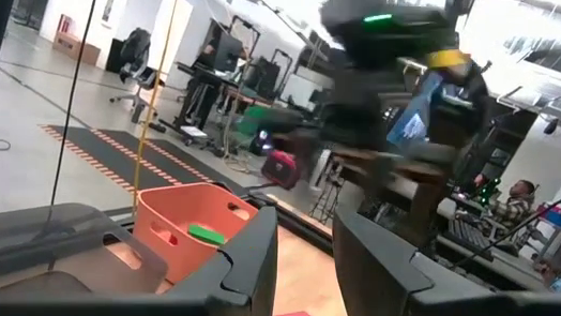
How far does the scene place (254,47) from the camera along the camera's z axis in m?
4.89

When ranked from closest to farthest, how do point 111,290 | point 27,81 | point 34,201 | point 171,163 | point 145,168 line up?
point 111,290, point 34,201, point 145,168, point 171,163, point 27,81

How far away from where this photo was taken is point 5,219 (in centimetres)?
30.5

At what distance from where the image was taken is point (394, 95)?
0.32 metres

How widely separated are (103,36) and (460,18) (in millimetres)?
4407

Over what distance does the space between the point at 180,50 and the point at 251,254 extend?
463.3 cm

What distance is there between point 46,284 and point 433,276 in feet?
1.34

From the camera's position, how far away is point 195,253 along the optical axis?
41.4 centimetres

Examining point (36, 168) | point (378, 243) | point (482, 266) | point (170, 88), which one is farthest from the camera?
point (170, 88)

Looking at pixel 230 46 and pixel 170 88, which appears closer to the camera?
pixel 230 46

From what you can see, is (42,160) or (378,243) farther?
(42,160)

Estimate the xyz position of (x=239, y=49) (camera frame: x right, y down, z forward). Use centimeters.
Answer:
(-48.5, -126.3, 407.8)

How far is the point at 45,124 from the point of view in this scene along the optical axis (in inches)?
115.48

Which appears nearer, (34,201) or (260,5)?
(34,201)

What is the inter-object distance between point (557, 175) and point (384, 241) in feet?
18.95

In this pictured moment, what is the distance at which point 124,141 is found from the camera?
3.34m

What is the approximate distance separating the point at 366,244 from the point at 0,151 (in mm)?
2812

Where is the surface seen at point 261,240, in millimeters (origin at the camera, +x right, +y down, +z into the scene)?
(-4, 19, 79)

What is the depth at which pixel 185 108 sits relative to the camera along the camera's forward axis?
167.39 inches

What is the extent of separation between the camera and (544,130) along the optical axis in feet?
15.23

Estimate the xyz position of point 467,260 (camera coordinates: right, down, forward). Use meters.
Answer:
(0.565, 0.312, 1.053)

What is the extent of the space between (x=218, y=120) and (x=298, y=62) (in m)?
1.41

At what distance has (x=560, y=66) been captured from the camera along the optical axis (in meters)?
3.41
